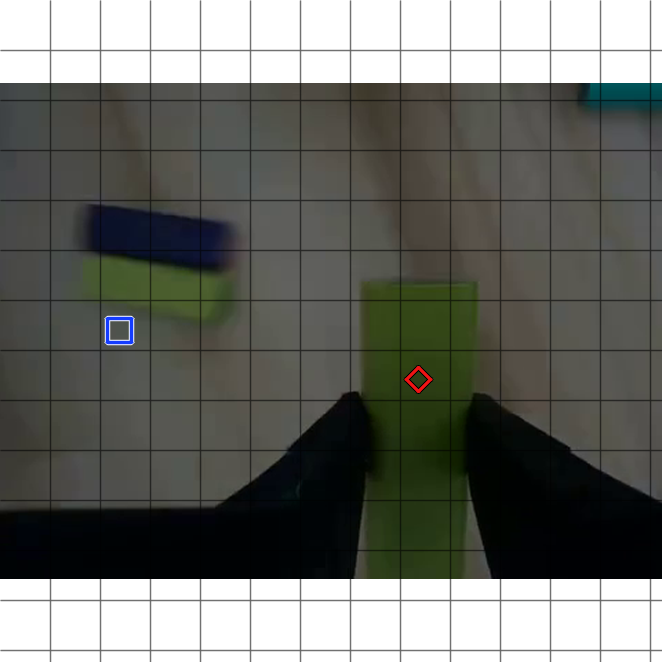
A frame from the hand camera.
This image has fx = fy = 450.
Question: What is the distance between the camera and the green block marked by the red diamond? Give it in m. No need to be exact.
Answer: The green block marked by the red diamond sits 0.09 m from the camera.

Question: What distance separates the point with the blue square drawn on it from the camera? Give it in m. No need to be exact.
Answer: The scene depth at the point with the blue square drawn on it is 0.26 m.

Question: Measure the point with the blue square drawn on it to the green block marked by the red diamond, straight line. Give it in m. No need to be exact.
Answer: The estimated distance from the green block marked by the red diamond to the point with the blue square drawn on it is 0.22 m.

